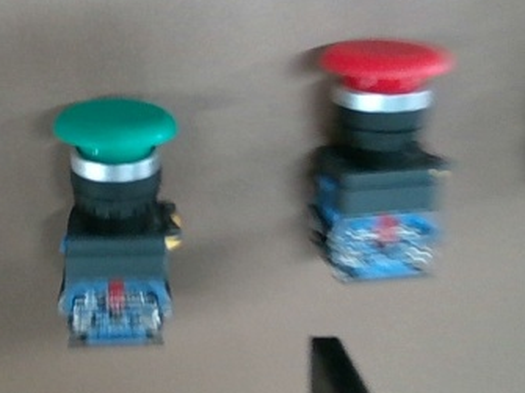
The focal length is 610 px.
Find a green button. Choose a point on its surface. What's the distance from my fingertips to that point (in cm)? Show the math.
Where the fingertips would meet: at (139, 351), depth: about 16.4 cm
Green button: at (110, 129), depth: about 18.3 cm
Forward = object depth - fingertip depth = 18.3 - 16.4 = 1.9 cm
Right of the fingertips: about -1.0 cm
Down from the fingertips: about -6.0 cm
Straight-line distance = sqrt(forward^2 + right^2 + down^2) = sqrt(1.9^2 + (-1.0)^2 + (-6.0)^2) = 6.4 cm
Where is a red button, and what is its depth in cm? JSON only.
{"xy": [383, 66], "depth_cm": 18.4}
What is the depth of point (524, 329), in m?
0.249
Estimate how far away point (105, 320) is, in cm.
19.8
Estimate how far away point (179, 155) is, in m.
0.214
